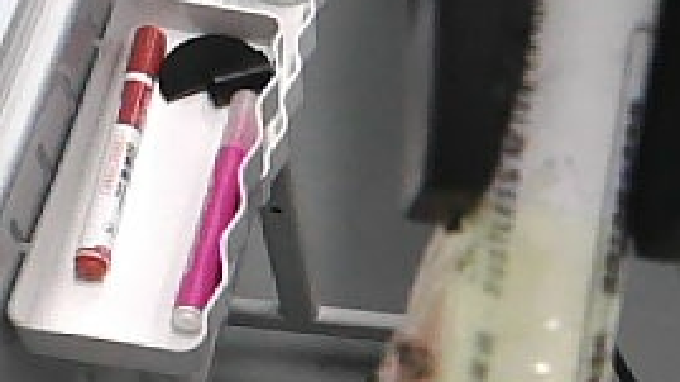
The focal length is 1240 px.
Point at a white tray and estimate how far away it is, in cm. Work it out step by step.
Location: (115, 325)
Opposite edges: (84, 99), (276, 168)
Size in pixels = sqrt((276 - 84)^2 + (168 - 99)^2) = 204 px
Real size: about 9.6 cm
Depth = focal length * real size / size in pixels = 1240 * 9.6 / 204 = 58.4 cm
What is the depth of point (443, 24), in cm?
9.2
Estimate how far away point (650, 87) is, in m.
0.10
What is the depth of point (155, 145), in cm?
60.5
